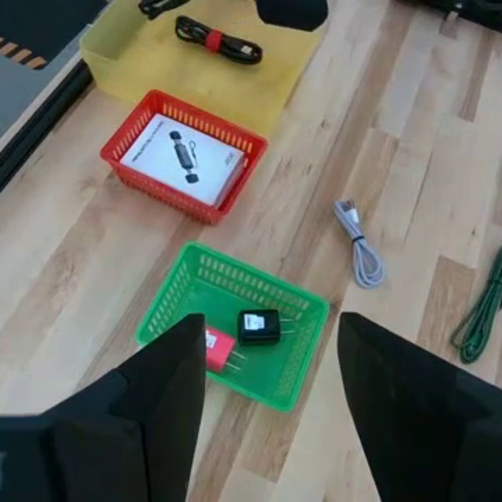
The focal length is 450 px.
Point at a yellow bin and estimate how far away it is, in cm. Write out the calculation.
Position in the image: (135, 55)
Opposite edges: (91, 26), (297, 77)
Apparent span = √((297 - 91)² + (77 - 26)²) = 212 px
Real span ≈ 27.7 cm
Distance from the camera = focal length · real span / apparent span = 450 · 27.7 / 212 = 58.8 cm
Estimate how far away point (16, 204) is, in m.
0.504
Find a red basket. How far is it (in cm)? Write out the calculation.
Position in the image: (159, 103)
Opposite edges: (121, 125), (242, 185)
Apparent span = √((242 - 121)² + (185 - 125)²) = 135 px
Real span ≈ 15.1 cm
Distance from the camera = focal length · real span / apparent span = 450 · 15.1 / 135 = 50.3 cm
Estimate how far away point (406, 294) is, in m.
0.508
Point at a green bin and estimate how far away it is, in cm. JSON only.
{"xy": [215, 286], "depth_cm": 48.4}
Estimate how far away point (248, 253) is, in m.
0.510
